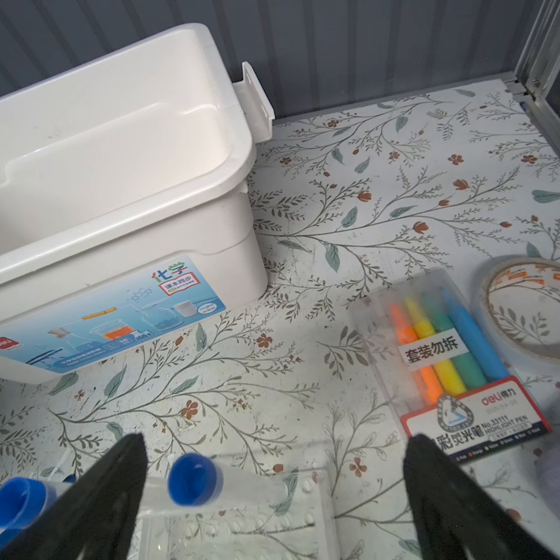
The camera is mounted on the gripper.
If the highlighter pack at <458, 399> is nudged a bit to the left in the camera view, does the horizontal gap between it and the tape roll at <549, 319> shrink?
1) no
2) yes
1
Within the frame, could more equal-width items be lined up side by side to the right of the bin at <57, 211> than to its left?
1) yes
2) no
1
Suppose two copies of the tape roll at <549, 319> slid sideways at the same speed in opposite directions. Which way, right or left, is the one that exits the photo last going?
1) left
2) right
1
